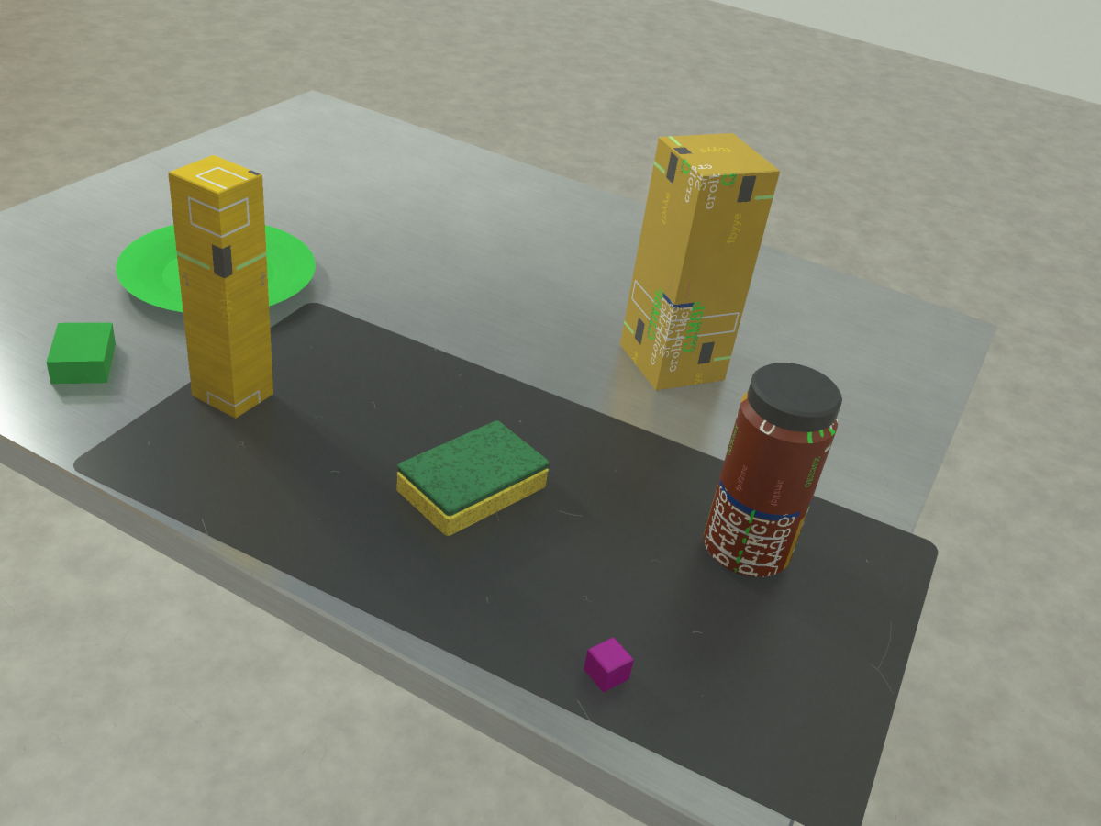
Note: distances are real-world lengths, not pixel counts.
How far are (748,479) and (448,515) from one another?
195 millimetres

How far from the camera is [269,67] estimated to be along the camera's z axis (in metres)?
3.664

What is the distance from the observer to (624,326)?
90.4 centimetres

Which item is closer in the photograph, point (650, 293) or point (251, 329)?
point (251, 329)

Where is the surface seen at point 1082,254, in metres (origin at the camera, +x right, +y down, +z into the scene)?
(1.625, -0.484, 3.212)

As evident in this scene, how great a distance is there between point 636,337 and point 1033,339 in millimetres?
2222

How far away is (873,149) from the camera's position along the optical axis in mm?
3717

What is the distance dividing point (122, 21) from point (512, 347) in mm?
3613

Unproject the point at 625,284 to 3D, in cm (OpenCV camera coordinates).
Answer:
(7.1, -12.2, 100.3)

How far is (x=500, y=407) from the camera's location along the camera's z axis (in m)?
0.824

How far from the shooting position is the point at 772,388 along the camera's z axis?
63.7 centimetres

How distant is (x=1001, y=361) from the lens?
8.677 ft

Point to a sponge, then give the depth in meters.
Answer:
(472, 476), 0.715 meters

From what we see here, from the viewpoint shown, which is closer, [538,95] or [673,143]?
[673,143]

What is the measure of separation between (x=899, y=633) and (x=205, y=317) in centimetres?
51.4

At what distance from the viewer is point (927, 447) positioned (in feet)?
2.785

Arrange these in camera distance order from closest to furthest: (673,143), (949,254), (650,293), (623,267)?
1. (673,143)
2. (650,293)
3. (623,267)
4. (949,254)

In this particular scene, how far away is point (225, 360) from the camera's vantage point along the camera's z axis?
746mm
